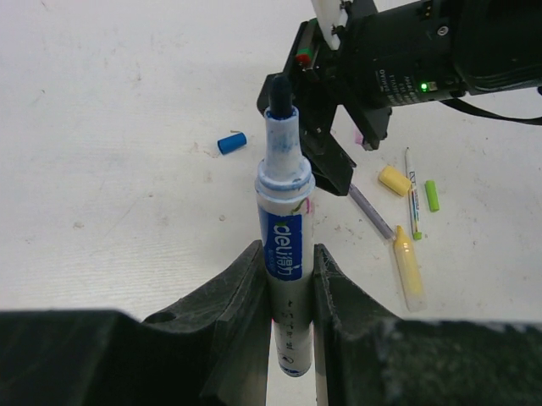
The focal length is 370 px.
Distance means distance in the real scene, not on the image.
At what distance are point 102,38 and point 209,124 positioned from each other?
0.160 m

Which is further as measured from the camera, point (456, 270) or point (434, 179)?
point (434, 179)

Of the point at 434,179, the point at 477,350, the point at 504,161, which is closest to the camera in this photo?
the point at 477,350

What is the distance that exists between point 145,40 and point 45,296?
1.010 ft

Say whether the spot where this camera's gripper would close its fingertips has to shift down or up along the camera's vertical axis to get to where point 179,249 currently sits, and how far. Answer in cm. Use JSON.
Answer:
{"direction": "down", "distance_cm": 2.9}

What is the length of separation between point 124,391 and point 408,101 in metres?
0.215

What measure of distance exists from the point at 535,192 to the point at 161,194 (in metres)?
0.544

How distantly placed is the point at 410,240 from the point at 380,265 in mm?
50

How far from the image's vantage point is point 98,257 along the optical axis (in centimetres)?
36.2

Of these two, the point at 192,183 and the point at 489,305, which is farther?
the point at 489,305

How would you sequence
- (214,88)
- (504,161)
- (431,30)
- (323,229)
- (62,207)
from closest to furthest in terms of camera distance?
(431,30) < (62,207) < (323,229) < (214,88) < (504,161)

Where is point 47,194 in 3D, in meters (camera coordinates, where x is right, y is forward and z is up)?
(-0.214, 0.372, 0.008)

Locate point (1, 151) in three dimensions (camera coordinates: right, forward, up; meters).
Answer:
(-0.259, 0.376, 0.049)

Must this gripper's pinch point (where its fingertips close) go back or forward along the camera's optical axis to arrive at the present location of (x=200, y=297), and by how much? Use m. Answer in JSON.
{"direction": "back", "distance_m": 0.061}

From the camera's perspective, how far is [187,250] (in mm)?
383

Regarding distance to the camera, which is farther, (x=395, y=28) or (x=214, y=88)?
(x=214, y=88)

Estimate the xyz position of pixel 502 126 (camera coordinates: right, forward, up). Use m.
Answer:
(0.378, 0.565, 0.125)

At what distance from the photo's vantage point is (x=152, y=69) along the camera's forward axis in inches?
17.58

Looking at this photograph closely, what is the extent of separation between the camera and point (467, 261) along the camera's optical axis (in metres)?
0.459

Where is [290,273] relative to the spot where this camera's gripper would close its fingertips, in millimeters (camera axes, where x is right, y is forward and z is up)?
(-3, -47, -1)

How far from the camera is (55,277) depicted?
0.349m

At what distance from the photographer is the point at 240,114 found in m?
0.454

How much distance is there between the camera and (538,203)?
527mm

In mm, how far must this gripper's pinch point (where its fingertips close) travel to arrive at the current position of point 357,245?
298

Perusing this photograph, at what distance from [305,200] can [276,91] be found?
2.6cm

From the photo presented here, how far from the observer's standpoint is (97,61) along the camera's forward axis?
1.422 ft

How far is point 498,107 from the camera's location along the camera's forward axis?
578 mm
